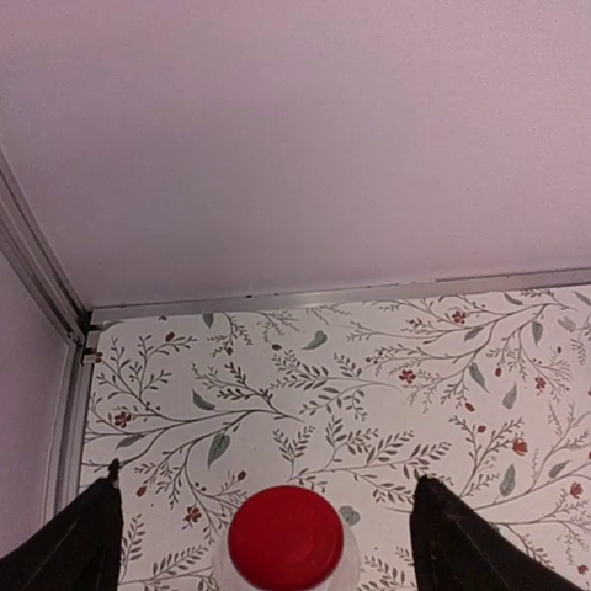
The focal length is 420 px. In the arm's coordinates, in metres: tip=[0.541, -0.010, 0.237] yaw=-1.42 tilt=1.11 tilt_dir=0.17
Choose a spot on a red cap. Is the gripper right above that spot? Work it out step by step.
Red cap: at (287, 530)
Where the gripper would land: (268, 510)
Gap right in the picture ≈ 0.005 m
Gap up in the picture ≈ -0.006 m
Picture right, in the arm's axes = (cos(yaw), sin(yaw)) = (cos(-1.42), sin(-1.42)) = (0.150, -0.989)
Picture up, in the arm's axes = (-sin(yaw), cos(yaw)) = (0.989, 0.150)
Move = gap right × picture right + gap up × picture up = 0.005 × (0.150, -0.989) + (-0.006) × (0.989, 0.150) = (-0.005, -0.006) m
Target = tip + move = (0.541, -0.010) + (-0.005, -0.006) = (0.536, -0.016) m
Distance to move = √((-0.005)² + (-0.006)²) = 0.008 m
Lined up (within 0.02 m)? 0.008 < 0.02, so yes
